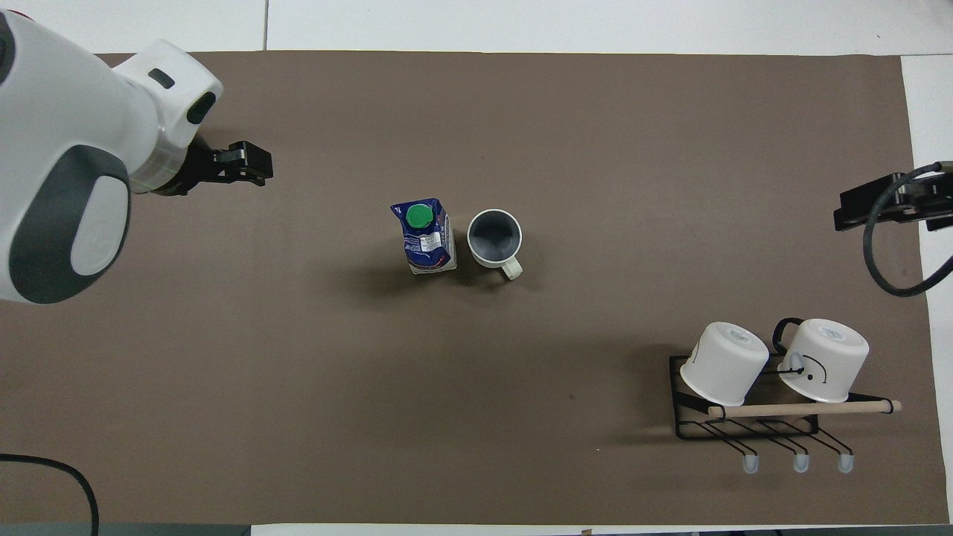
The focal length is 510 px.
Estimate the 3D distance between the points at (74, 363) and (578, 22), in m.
1.037
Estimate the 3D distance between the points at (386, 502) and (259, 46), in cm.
80.8
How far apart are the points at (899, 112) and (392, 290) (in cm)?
92.6
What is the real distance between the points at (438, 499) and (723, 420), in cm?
47.6
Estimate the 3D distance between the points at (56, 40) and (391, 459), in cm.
69.2
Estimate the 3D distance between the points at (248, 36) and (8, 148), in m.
0.716
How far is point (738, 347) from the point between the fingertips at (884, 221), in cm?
24.3
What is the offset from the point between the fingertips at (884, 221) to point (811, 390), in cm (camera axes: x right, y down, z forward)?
6.5, 21.8, 21.0
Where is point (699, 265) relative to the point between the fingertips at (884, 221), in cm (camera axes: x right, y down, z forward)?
-3.2, 4.2, 34.7
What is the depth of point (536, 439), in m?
0.825
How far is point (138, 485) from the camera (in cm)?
81.1
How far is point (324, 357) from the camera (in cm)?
84.4
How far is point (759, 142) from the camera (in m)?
0.880
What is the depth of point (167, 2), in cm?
92.0
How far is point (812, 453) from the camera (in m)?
0.800
